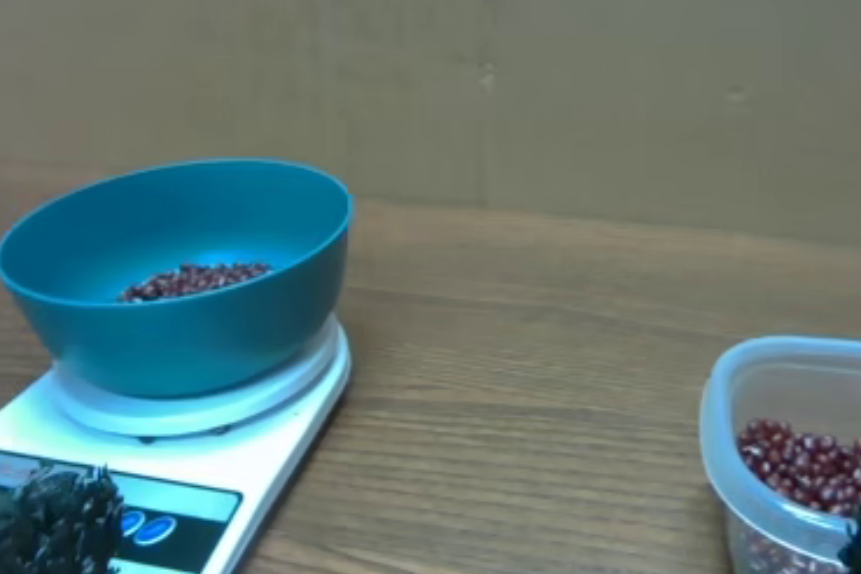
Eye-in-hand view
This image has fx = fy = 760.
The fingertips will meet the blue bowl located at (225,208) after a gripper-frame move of 16.2 centimetres left, 10.3 centimetres down and 34.9 centimetres forward.
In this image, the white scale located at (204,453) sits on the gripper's left.
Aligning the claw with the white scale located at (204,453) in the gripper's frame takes 13.0 centimetres left and 15.9 centimetres down.
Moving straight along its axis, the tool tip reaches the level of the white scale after 19.6 centimetres.
